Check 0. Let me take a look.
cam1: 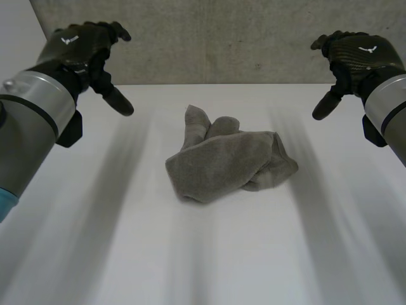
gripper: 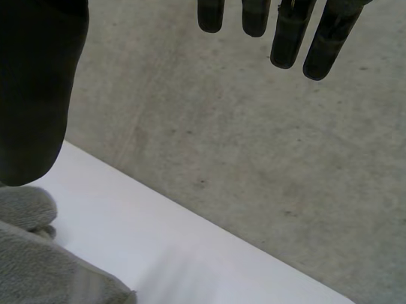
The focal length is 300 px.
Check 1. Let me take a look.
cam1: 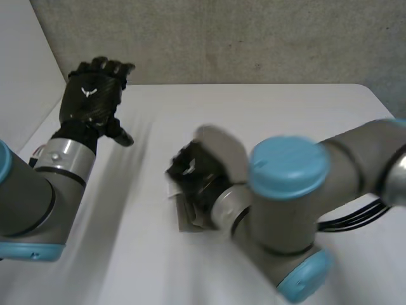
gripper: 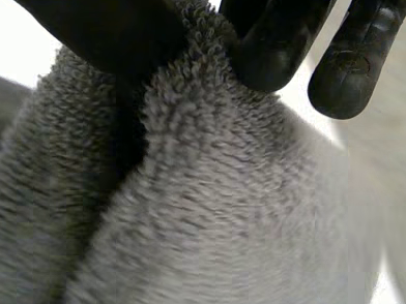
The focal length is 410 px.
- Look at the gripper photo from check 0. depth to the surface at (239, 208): 26.9 inches
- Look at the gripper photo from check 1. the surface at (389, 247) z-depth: 25.2 inches
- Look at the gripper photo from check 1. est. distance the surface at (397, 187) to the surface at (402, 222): 2.1 inches
